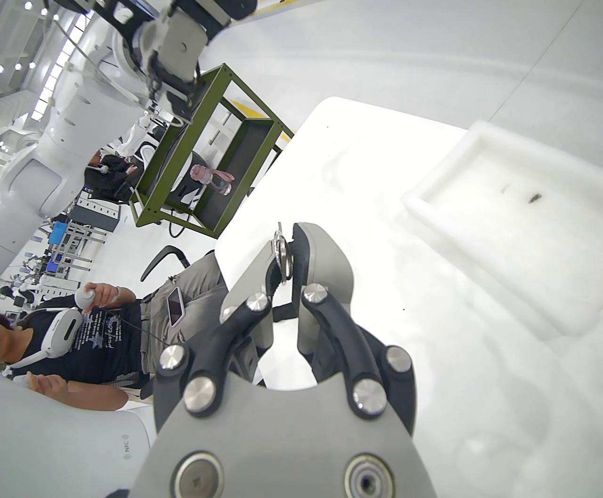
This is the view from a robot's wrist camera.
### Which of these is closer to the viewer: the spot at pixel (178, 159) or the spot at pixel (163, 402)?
spot at pixel (163, 402)

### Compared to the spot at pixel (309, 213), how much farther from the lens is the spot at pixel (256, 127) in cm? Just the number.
72.0

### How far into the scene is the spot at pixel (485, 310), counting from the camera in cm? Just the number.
27.8

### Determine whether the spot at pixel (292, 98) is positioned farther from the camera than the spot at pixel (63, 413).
Yes

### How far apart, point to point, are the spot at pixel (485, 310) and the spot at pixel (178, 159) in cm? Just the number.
99.4

